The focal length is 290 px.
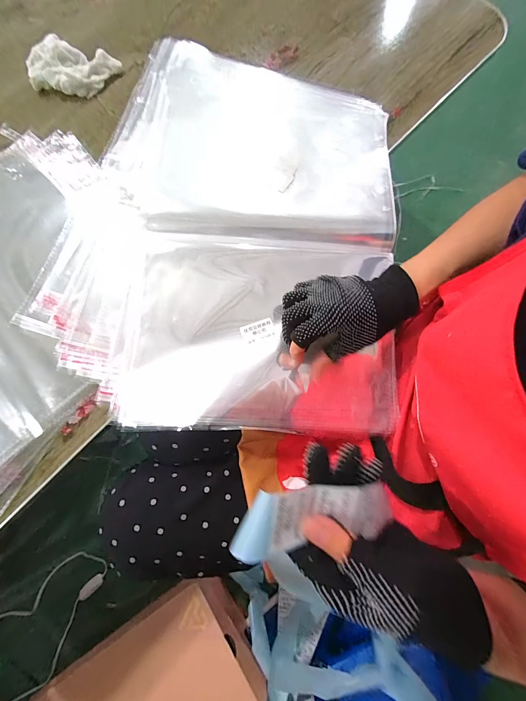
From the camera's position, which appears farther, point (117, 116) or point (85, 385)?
point (117, 116)

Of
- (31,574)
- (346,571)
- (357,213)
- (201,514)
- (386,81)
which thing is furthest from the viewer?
(31,574)

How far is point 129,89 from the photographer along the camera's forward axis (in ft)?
1.352

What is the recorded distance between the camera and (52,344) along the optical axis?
326mm

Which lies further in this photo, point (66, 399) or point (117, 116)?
point (117, 116)

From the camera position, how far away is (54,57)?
1.288 ft

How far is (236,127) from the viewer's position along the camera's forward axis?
40.2 centimetres

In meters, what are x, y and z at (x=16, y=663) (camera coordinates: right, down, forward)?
(-0.559, 0.712, 0.663)

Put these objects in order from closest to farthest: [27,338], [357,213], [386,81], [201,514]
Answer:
[201,514] → [27,338] → [357,213] → [386,81]

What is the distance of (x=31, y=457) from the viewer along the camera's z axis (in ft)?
1.002

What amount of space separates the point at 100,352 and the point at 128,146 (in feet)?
0.905

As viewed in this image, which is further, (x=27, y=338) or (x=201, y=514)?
(x=27, y=338)

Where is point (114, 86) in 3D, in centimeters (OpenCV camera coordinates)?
(-20.8, -36.9, 40.9)

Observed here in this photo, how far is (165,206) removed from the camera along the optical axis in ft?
1.173

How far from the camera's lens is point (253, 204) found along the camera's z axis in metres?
0.372

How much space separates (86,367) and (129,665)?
62.9cm

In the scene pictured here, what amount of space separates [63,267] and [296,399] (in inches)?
12.44

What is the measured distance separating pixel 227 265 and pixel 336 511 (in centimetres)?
27.6

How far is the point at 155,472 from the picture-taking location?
31.7cm

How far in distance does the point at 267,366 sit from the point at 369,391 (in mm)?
124

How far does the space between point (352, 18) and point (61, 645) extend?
52.07 inches

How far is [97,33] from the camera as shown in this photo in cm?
42.3

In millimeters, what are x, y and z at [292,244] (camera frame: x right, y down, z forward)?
(36, -129, 353)
